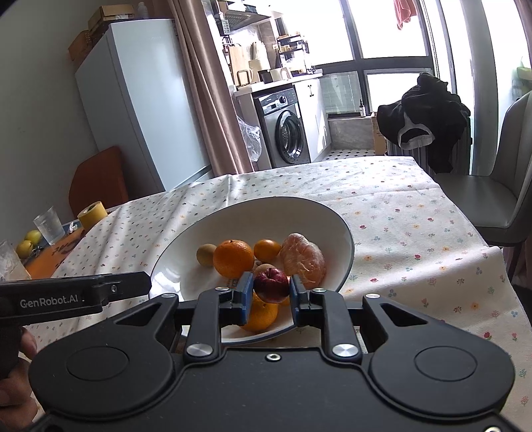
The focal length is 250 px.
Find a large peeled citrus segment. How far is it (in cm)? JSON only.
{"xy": [302, 257], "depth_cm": 22.9}
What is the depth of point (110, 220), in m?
0.507
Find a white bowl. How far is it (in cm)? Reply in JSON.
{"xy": [272, 218], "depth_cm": 30.4}
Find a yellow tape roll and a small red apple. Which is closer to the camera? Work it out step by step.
Yellow tape roll: pixel (91, 215), depth ≈ 49.9 cm
Small red apple: pixel (270, 284), depth ≈ 12.6 cm
Depths: 12.6 < 49.9
Closer: small red apple
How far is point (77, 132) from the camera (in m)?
1.022
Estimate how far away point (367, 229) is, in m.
0.276
